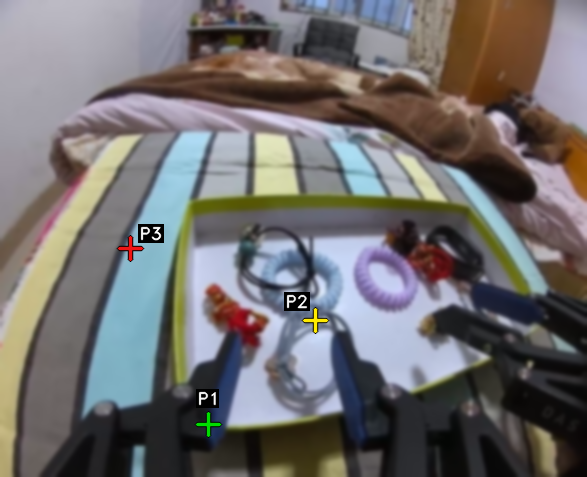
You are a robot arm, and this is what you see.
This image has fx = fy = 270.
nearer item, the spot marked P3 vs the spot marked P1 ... The spot marked P1.
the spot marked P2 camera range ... 0.17 m.
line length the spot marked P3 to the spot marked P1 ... 0.17 m.
